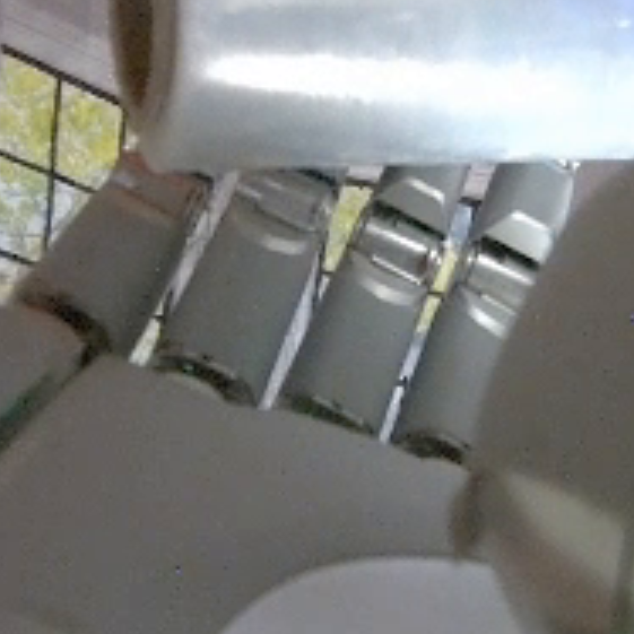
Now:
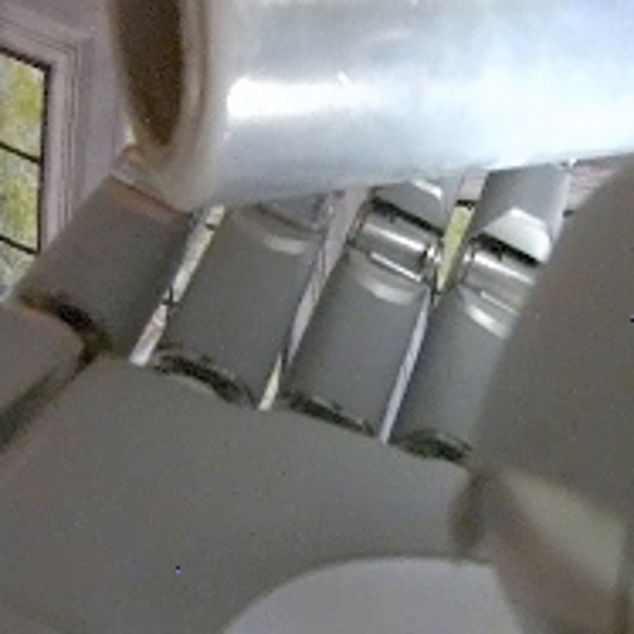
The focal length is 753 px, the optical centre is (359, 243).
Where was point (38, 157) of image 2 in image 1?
out of view
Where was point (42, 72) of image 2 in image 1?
out of view
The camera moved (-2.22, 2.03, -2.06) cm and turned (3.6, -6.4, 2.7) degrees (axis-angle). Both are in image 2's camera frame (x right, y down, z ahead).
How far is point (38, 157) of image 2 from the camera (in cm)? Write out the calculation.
Match in image 1: out of view, so can't triangulate
Estimated depth ≈ 66.3 cm
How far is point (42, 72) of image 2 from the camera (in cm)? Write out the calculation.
Match in image 1: out of view, so can't triangulate
Estimated depth ≈ 65.9 cm
